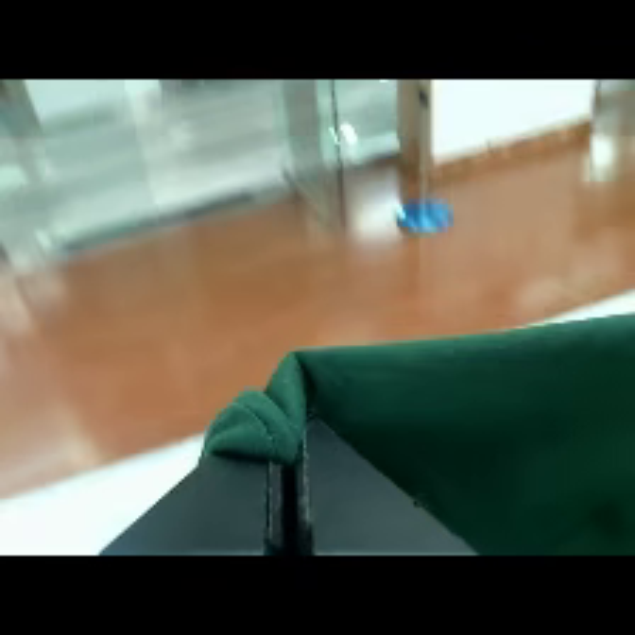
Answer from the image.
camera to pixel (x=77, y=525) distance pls Roughly 86.6 centimeters
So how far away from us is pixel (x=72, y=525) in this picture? Roughly 86.7 centimeters
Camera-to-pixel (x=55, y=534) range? Roughly 85.8 centimeters
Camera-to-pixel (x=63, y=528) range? Roughly 86.4 centimeters
